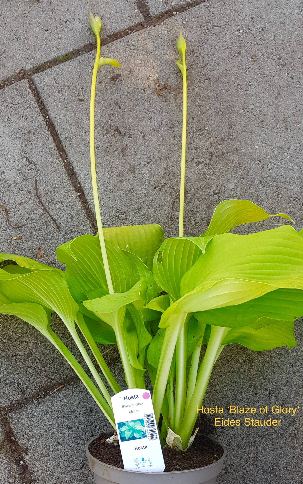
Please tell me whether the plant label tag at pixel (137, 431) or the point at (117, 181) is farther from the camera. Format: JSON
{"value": "point at (117, 181)"}
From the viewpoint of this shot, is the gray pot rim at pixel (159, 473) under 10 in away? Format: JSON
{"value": false}
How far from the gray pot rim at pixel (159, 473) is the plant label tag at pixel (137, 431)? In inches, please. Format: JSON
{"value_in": 2.4}
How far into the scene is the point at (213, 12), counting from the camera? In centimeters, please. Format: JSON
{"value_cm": 82.0}
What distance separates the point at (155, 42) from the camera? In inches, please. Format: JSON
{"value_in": 32.3}
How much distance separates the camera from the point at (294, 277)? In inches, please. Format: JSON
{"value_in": 20.3}
